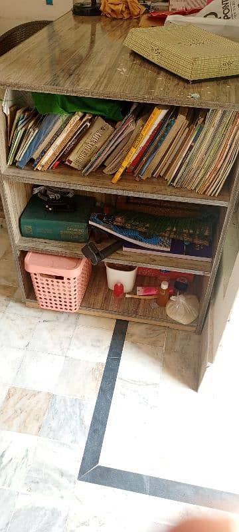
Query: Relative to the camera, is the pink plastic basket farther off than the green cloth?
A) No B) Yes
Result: B) Yes
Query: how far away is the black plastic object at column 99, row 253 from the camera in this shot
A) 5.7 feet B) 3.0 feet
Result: A) 5.7 feet
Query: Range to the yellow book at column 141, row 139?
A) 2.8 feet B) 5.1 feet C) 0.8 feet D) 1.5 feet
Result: B) 5.1 feet
